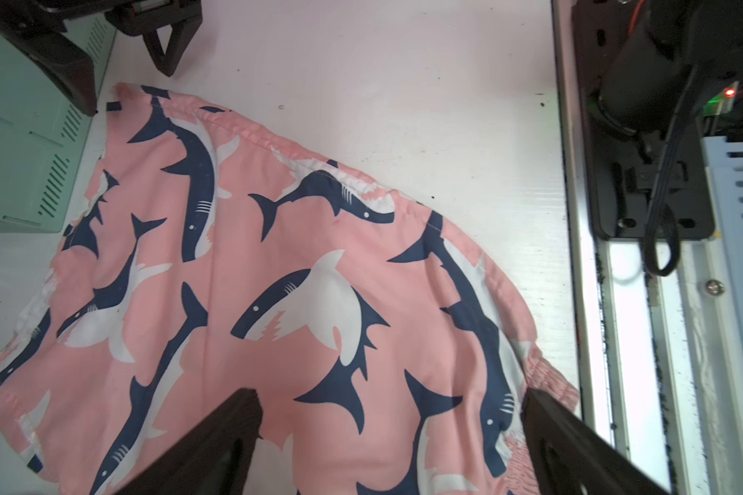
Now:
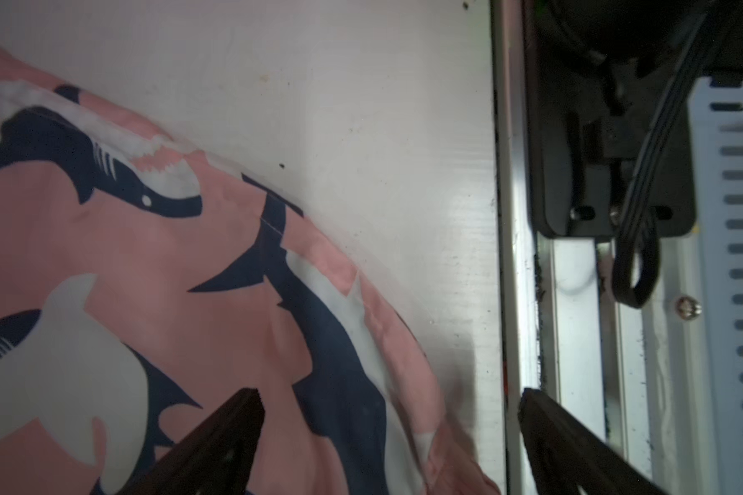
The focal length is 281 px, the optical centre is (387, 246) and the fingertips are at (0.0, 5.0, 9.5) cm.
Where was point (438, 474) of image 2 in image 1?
[534, 368]
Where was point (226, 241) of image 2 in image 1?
[405, 236]
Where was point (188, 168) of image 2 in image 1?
[390, 198]
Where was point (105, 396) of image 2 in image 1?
[341, 314]
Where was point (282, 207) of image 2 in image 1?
[440, 217]
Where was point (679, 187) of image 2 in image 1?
[699, 205]
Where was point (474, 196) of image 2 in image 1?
[551, 214]
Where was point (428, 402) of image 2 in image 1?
[527, 324]
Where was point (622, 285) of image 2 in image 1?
[653, 265]
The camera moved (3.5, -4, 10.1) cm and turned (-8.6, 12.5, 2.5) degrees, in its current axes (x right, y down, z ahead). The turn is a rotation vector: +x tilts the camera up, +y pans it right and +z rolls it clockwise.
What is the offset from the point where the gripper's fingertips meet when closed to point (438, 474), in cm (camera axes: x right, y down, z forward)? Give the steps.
Same point in image 1: (534, 368)
Lens distortion: small
Without the rotation = (534, 368) rotated by (8.6, -12.5, -2.5) degrees = (462, 309)
Parallax in y = 309 - 474 = -165 px
Pixels from centre = 309 - 246 = 63 px
Depth = (focal length * move down - pixels from centre * move ahead) / parallax = (281 * (-4) - 63 * 10.1) / (-165) = (-1124 - 636.3) / (-165) = -1760.3 / (-165) = 10.7 cm
Right of the camera ~ 1.9 cm
Down from the camera ~ 8.1 cm
Offset = (right, down, depth) - fingertips = (1.9, 8.1, 10.7) - (0.0, 5.0, 9.5) = (1.9, 3.1, 1.2) cm
Between the fingers? no
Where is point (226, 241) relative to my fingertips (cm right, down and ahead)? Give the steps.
Same point in image 1: (405, 236)
Lens distortion: small
Without the rotation = (405, 236) rotated by (8.6, -12.5, -2.5) degrees = (342, 193)
Parallax in x = 342 - 226 = 116 px
Pixels from centre = 342 - 387 = -45 px
Depth = (focal length * move right - pixels from centre * move ahead) / parallax = (281 * 3.5 - (-45) * 10.1) / 116 = (983.5 - (-454.5)) / 116 = 1438 / 116 = 12.4 cm
Right of the camera = (x - centre x) * depth / focal length = (226 - 387) * 12.4 / 281 = -7.1 cm
Down from the camera = (y - centre y) * depth / focal length = (241 - 246) * 12.4 / 281 = -0.2 cm
Offset = (right, down, depth) - fingertips = (-7.1, -0.2, 12.4) - (0.0, 5.0, 9.5) = (-7.1, -5.2, 2.9) cm
Between the fingers? no
